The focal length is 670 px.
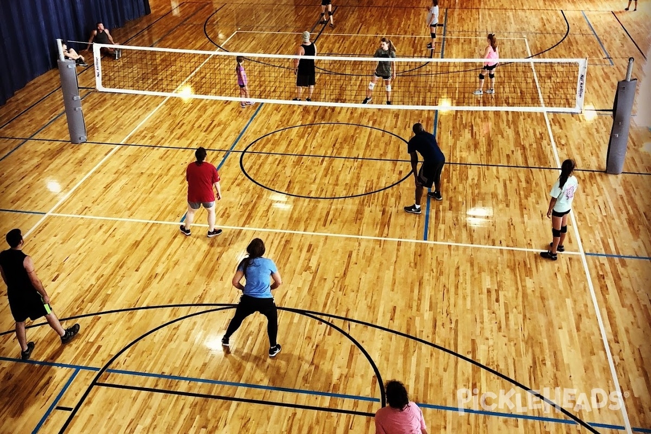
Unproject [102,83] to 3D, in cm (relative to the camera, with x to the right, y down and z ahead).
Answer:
(-508, -303, 1535)

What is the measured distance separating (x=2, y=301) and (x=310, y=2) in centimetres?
1703

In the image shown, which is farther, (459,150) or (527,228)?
(459,150)

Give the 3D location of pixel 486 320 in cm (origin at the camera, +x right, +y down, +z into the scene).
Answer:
(192, 124, 805)

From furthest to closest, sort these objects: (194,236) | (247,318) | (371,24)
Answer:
(371,24) → (194,236) → (247,318)

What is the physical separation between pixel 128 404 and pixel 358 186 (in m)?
5.35

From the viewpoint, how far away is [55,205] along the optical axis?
10.6 meters

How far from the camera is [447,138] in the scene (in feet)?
41.5

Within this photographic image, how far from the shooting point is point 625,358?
24.4 ft

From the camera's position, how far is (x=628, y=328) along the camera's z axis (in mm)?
7859

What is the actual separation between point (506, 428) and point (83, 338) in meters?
4.80

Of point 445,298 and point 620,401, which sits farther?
point 445,298

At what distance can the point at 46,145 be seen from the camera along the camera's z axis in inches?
496

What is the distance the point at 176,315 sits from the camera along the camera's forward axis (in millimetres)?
8195

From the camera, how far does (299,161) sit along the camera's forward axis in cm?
1180

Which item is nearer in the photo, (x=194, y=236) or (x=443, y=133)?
(x=194, y=236)

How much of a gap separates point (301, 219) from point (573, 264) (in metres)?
3.89

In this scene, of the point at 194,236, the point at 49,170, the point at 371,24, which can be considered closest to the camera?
the point at 194,236

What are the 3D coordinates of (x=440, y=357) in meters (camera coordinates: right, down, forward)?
(1.28, 1.56, 7.50)

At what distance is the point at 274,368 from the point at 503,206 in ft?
15.8

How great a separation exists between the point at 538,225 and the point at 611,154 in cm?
235

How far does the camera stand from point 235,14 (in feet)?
70.7

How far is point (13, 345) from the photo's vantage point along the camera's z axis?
306 inches
